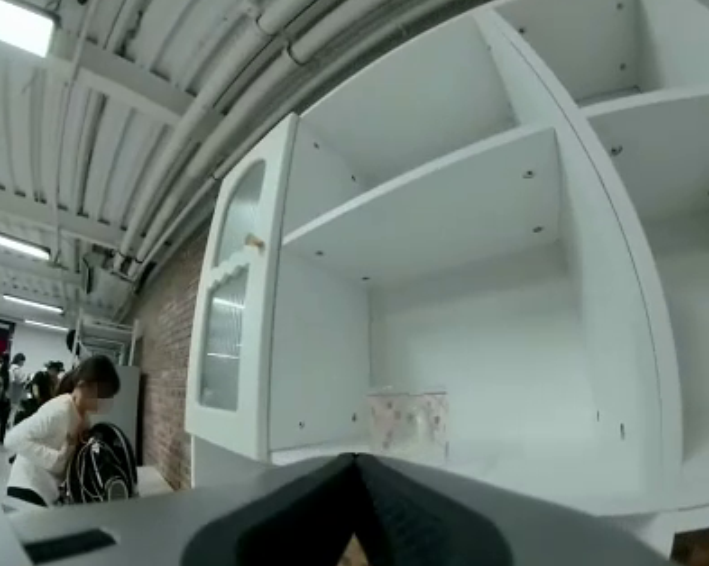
Query: For this image, determine the depth of the spot at x=394, y=255.
[1] 0.23 m
[2] 0.46 m
[3] 0.12 m
Result: [2]
Query: Please determine how far apart the spot at x=175, y=377 and the spot at x=127, y=415 are.
[1] 1.44 m
[2] 2.18 m
[3] 0.95 m
Result: [3]
Query: The spot at x=177, y=480 or the spot at x=228, y=188, farther from camera?
[1] the spot at x=177, y=480
[2] the spot at x=228, y=188
Result: [1]
Query: What is the depth value of the spot at x=175, y=377?
[1] 0.80 m
[2] 0.44 m
[3] 1.46 m
Result: [3]
